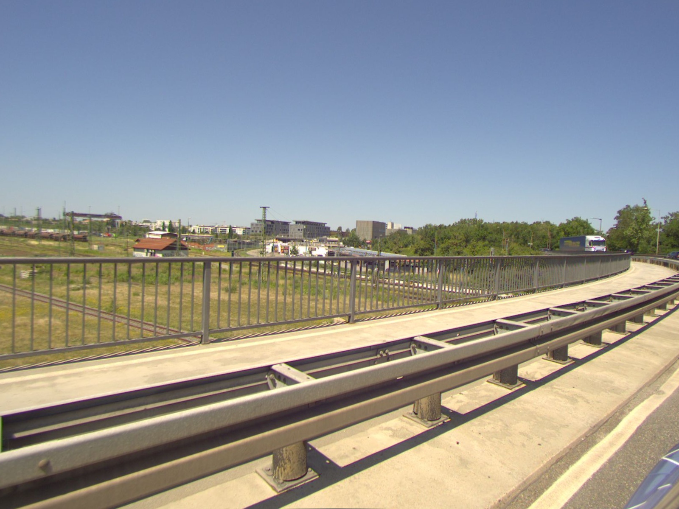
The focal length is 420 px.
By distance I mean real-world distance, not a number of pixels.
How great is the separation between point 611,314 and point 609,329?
1592 mm

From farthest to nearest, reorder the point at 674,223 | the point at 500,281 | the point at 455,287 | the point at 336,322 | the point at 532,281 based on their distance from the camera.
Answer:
the point at 674,223 > the point at 336,322 > the point at 532,281 > the point at 500,281 > the point at 455,287

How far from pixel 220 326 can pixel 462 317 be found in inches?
1502

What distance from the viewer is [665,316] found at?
333 inches

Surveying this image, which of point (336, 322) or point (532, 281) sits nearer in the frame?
point (532, 281)

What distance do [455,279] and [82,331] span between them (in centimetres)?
3906

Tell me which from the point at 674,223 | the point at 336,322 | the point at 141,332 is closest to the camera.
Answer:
the point at 141,332

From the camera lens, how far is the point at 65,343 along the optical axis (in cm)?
3337

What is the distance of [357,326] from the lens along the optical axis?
45.3m

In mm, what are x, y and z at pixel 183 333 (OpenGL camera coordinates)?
(-14833, -7267, -40235)

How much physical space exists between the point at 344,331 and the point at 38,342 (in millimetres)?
26482

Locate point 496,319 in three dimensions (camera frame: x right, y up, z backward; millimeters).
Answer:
(2718, -1073, -7312)

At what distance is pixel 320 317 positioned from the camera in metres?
49.3

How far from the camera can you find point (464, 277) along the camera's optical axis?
860 centimetres

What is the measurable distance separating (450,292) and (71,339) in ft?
118

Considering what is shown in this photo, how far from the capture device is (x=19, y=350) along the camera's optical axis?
31664 millimetres

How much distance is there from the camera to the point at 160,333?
37.8 metres

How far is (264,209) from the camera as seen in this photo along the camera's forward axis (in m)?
76.0

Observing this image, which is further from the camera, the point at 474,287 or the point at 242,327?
the point at 242,327

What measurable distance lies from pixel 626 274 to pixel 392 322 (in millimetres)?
29930

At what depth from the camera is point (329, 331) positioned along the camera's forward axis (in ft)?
139

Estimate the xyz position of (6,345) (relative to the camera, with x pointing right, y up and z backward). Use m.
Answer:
(-25.92, -6.79, -32.68)

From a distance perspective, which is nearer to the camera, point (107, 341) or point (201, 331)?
point (107, 341)
